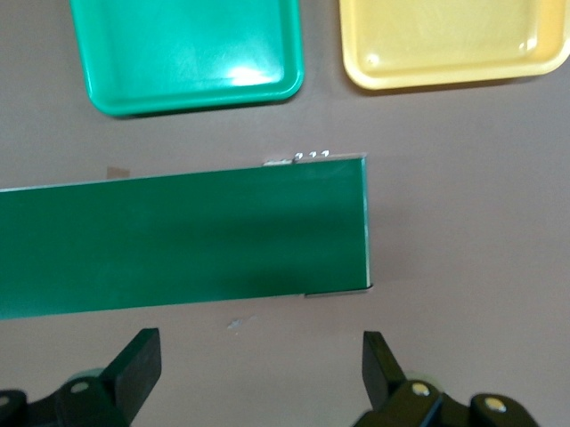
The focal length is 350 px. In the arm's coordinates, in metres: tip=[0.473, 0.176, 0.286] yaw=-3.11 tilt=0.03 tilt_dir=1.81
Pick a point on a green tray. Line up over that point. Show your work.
Green tray: at (163, 55)
Where the gripper would land: (274, 238)
Offset right in the image: about -0.131 m
Offset up in the image: about 0.215 m
Image right, in the arm's axes = (cos(yaw), sin(yaw)) = (cos(-3.11), sin(-3.11)) = (-1.000, -0.032)
Image up, in the arm's axes = (-sin(yaw), cos(yaw)) = (0.032, -1.000)
Move = offset right * image right + offset up * image up = -0.131 * (-1.000, -0.032) + 0.215 * (0.032, -1.000) = (0.138, -0.211) m
Goal = tip + move = (0.473, 0.176) + (0.138, -0.211) = (0.611, -0.035) m
Length of the move = sqrt(0.138^2 + (-0.211)^2) = 0.252 m
Lined up before moving (within 0.02 m)? 0.252 >= 0.02, so no
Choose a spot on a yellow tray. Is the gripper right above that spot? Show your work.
Yellow tray: at (401, 44)
Where the gripper would land: (274, 238)
Offset right in the image: about 0.156 m
Offset up in the image: about 0.224 m
Image right, in the arm's axes = (cos(yaw), sin(yaw)) = (cos(-3.11), sin(-3.11)) = (-1.000, -0.032)
Image up, in the arm's axes = (-sin(yaw), cos(yaw)) = (0.032, -1.000)
Move = offset right * image right + offset up * image up = 0.156 * (-1.000, -0.032) + 0.224 * (0.032, -1.000) = (-0.149, -0.229) m
Goal = tip + move = (0.473, 0.176) + (-0.149, -0.229) = (0.324, -0.053) m
Length of the move = sqrt((-0.149)^2 + (-0.229)^2) = 0.273 m
Lined up (within 0.02 m)? 0.273 >= 0.02, so no
